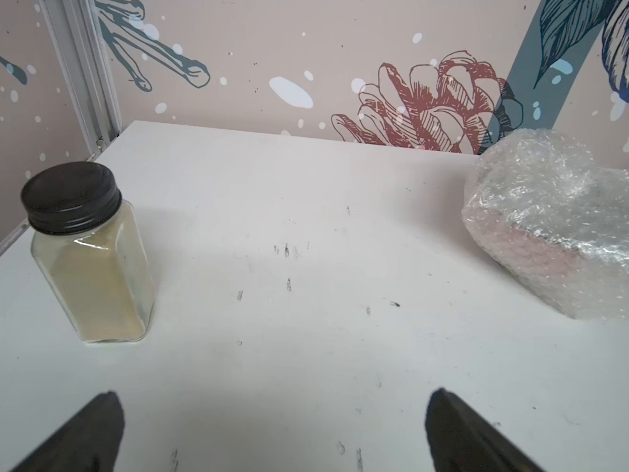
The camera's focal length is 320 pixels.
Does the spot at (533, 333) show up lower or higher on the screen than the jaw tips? higher
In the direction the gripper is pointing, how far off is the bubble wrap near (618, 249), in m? 0.111
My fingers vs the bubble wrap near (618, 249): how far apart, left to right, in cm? 21.9 right
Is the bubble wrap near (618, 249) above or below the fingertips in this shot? above
